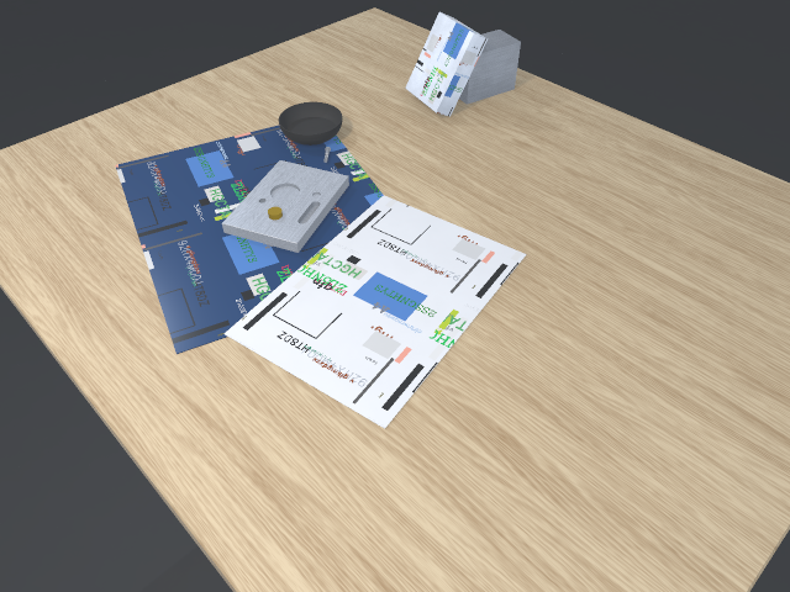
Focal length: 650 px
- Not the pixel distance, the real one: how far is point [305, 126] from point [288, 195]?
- approximately 179 mm
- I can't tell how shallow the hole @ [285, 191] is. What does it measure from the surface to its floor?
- approximately 5 mm
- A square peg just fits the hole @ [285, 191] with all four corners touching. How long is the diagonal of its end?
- approximately 39 mm
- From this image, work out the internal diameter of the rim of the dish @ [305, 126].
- approximately 91 mm
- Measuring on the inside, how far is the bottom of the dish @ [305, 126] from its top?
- approximately 21 mm
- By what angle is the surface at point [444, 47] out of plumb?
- approximately 29°
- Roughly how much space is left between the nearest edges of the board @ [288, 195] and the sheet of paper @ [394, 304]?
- approximately 19 mm
